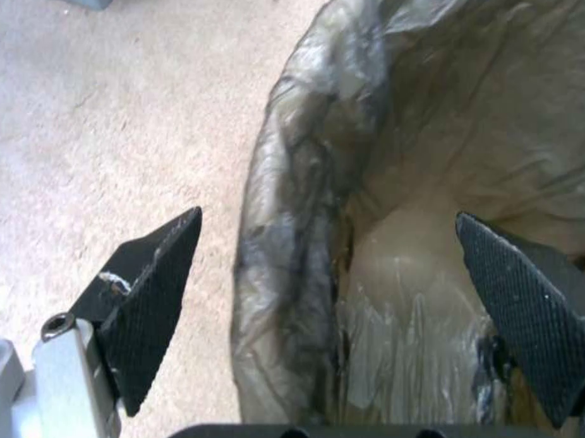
Query: the depth at the spot at (55, 142)? (in cm)
Result: Approximately 38.9 cm.
Query: Calculate the distance from the spot at (55, 142) to the spot at (530, 183). (in cm)
Result: Roughly 50.0 cm.
Query: Compute the depth of the spot at (530, 183) in camera coordinates. (in cm)
Result: The spot at (530, 183) sits about 22.6 cm away.
Query: Quick one: depth of the spot at (261, 25)? (in cm)
Result: Roughly 46.5 cm.
Query: What's the camera depth reading for the spot at (581, 353)? (in cm)
Result: It's roughly 6.9 cm from the lens.
Query: How far back from the lens is the spot at (158, 116)? (in cm)
Result: Its depth is about 40.5 cm.
Query: Depth of the spot at (54, 48) from the viewer? (in cm)
Result: Depth: 44.6 cm.
Query: how far is the spot at (67, 81) from the spot at (581, 353) in real life
(in cm)
Result: My estimate is 53.8 cm.
